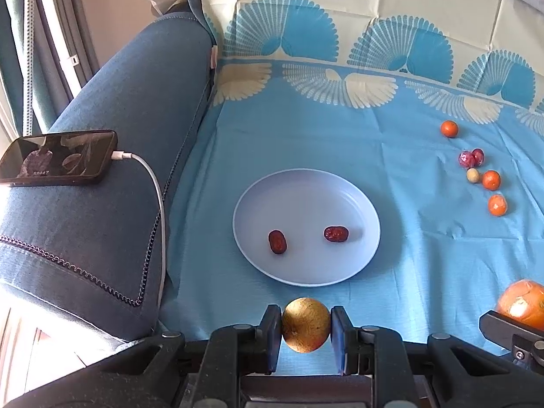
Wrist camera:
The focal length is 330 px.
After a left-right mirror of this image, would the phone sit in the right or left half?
right
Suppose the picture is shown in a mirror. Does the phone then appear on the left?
no
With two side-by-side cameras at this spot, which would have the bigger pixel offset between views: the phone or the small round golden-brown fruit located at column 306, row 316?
the small round golden-brown fruit
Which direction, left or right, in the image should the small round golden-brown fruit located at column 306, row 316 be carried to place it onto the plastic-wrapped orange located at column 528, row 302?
right
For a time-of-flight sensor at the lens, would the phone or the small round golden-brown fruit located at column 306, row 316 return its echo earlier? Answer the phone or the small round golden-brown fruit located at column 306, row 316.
the small round golden-brown fruit
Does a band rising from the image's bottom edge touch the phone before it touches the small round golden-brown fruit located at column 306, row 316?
no
